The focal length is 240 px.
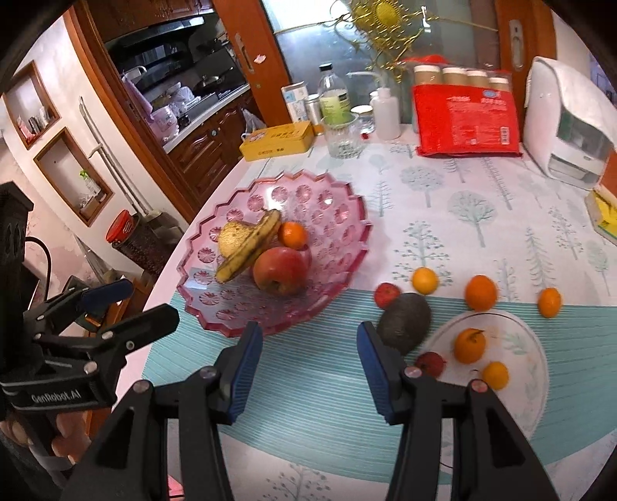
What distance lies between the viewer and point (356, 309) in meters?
0.29

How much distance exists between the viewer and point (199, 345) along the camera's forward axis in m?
0.31

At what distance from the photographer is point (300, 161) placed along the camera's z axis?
51.7 cm

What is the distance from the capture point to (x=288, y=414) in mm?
234

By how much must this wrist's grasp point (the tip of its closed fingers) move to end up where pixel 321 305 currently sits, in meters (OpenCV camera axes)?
(0.010, 0.002, 0.095)

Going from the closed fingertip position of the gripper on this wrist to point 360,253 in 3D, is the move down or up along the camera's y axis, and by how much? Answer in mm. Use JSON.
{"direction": "up", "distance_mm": 49}

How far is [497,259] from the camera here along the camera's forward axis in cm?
26.5

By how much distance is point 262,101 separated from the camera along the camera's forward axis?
618 mm

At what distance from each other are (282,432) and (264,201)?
0.35 metres

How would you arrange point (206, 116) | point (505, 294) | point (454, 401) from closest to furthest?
point (454, 401)
point (505, 294)
point (206, 116)

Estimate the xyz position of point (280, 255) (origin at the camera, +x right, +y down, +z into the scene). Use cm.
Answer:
(-3.5, -1.2, 28.3)

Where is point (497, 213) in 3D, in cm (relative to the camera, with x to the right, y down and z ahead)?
(32.5, -9.0, 30.5)

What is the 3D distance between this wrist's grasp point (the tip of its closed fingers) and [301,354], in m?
0.16

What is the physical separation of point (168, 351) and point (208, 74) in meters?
2.16

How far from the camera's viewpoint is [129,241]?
1.01 m

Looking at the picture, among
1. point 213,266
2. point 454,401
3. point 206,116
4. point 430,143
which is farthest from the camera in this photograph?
point 206,116

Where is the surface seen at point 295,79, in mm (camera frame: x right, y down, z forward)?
(-41, -537, 526)

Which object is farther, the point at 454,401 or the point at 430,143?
the point at 430,143

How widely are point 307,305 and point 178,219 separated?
135.1cm

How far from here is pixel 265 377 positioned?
0.872ft

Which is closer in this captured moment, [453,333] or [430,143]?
[453,333]

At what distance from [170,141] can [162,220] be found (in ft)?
1.63

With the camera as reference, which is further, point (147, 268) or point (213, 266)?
point (147, 268)

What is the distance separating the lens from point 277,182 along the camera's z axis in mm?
382

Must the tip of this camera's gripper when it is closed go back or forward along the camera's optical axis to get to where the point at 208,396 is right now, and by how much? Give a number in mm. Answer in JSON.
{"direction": "back", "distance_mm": 62}

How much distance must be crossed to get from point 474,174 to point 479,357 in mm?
369

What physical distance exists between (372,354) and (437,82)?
50.6cm
